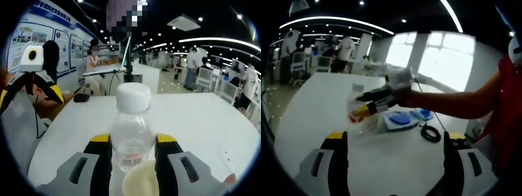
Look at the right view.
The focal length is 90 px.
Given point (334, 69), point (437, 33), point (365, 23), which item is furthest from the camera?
point (365, 23)

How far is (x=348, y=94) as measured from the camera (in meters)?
0.488

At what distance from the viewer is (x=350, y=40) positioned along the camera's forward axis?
1.954 meters

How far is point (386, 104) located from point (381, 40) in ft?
19.926

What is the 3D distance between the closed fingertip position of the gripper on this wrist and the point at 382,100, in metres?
0.118

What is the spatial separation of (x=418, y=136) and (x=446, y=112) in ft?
0.565

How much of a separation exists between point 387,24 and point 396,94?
4.803 m

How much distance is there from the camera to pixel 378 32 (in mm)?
4270

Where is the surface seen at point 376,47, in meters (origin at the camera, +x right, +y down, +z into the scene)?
(-1.342, -3.457, 5.376)

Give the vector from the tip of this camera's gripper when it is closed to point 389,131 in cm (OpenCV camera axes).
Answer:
(-1.9, 9.1, 19.7)

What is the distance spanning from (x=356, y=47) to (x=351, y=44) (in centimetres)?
341.7

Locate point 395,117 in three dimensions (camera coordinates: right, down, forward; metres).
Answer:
(0.003, 0.103, 0.404)

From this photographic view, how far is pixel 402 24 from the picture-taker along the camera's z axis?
3.134 metres

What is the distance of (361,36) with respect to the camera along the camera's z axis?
4.298 meters

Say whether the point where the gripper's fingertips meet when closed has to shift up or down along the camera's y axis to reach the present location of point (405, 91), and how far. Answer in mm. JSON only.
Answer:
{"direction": "up", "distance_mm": 64}

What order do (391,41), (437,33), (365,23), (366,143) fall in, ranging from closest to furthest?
(366,143), (437,33), (365,23), (391,41)

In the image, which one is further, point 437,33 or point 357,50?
point 357,50

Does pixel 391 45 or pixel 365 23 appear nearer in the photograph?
pixel 365 23

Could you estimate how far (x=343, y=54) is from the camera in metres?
1.963

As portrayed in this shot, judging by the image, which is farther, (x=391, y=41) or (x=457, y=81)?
(x=391, y=41)

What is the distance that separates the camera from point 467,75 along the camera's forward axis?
165.9 centimetres

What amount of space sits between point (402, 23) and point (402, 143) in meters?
4.477

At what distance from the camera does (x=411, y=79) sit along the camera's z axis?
242 millimetres

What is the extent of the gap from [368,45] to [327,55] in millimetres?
3939

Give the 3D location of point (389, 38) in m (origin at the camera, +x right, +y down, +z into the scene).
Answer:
(-0.319, -3.404, 4.307)

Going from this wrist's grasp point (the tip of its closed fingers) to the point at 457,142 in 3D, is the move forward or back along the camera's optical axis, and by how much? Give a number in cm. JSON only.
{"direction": "back", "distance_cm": 6.1}

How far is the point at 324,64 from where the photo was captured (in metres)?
1.583
